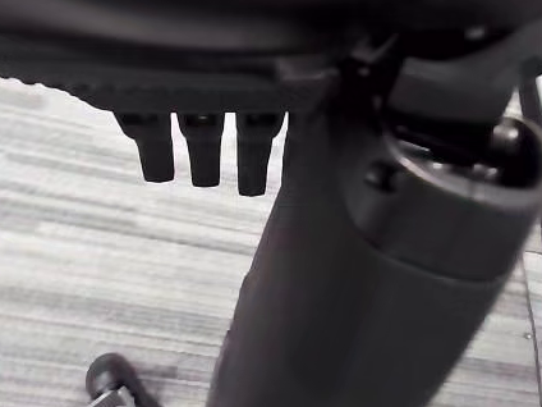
Of point (68, 347) and point (519, 65), which has the smaller depth? Use a full sentence.
Comparing how far point (68, 347) and point (519, 65) are from the camera, the nearer is point (519, 65).
How far is point (111, 161) from where the picture was taken? Use a full sentence.
Judging by eye, point (111, 161) is 645 millimetres from the camera.
Verify: point (454, 384) has smaller depth from the camera than point (161, 91). Reply YES or NO.
NO
i need the depth for point (517, 360)
Use a full sentence.
The camera sees point (517, 360) at a depth of 736 millimetres.
Could you estimate how far point (361, 274) is from the camera? Use a full sentence.
The distance between the lens and point (361, 274) is 65 millimetres.
